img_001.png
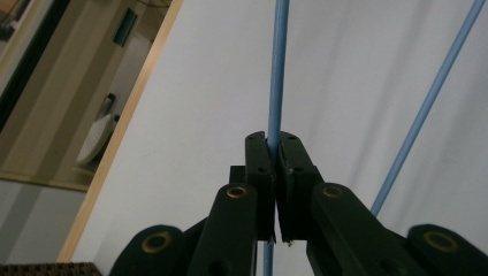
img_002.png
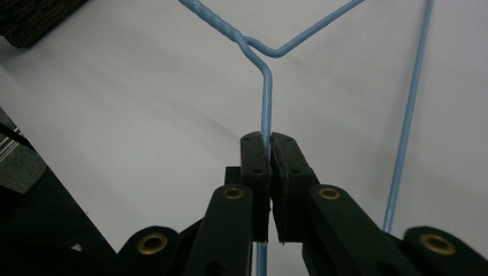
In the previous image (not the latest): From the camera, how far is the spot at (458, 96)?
Around 16.3 centimeters.
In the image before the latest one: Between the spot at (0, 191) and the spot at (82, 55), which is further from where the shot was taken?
The spot at (82, 55).
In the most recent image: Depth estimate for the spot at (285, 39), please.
Around 22.2 centimeters.
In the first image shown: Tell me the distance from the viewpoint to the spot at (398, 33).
Around 20.1 centimeters.
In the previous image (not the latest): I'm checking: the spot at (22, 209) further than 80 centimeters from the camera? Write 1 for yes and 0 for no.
1
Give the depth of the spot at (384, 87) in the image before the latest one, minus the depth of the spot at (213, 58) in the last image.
-3.9 centimeters.
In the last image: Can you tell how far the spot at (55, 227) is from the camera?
Around 29.9 centimeters.
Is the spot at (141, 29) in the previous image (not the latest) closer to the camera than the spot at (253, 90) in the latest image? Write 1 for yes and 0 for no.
0
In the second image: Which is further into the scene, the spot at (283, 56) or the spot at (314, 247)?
The spot at (283, 56).
